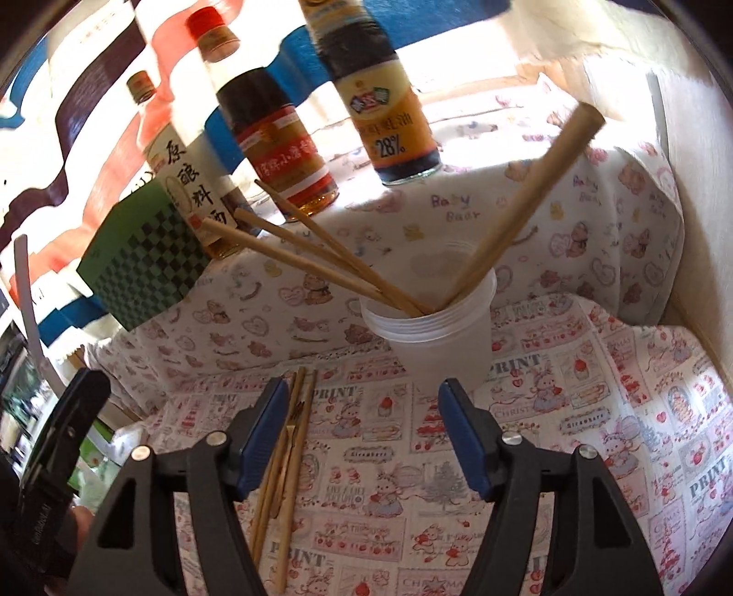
Q: am i right that the spot at pixel column 172, row 171 is further from camera than the spot at pixel column 239, row 464
A: yes
Q: am i right that the spot at pixel column 323, row 408 is further from camera than the spot at pixel column 270, row 137
A: yes
Q: am i right that the spot at pixel column 265, row 407 is further from camera than the spot at pixel column 252, row 519
A: no
Q: distance from camera to the spot at pixel column 438, row 209? Give it in inches.
A: That's 7.9 in.
Q: Estimate the real-world distance between the spot at pixel column 270, row 137 and the spot at pixel column 265, row 407. Give it in inches.
A: 8.3 in or so.
